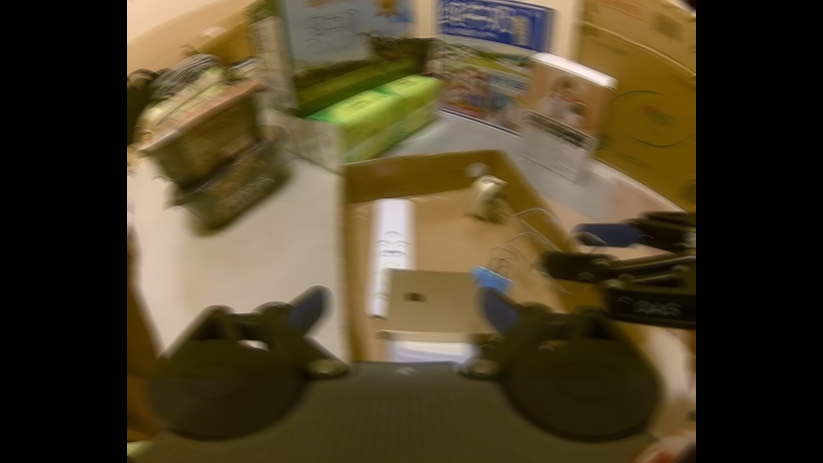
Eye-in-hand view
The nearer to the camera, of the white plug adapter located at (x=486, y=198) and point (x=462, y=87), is the white plug adapter located at (x=486, y=198).
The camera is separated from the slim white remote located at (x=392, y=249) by 28 cm.
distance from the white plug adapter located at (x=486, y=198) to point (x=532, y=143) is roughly 20 cm
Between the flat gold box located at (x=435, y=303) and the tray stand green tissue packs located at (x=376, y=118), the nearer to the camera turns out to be the flat gold box.
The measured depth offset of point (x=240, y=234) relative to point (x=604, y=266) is 21 cm.
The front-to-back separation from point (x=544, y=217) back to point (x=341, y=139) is 9 cm.
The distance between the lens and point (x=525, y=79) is 40 cm.
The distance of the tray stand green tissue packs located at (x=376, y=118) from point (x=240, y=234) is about 26 cm.
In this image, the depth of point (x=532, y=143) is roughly 40 cm.
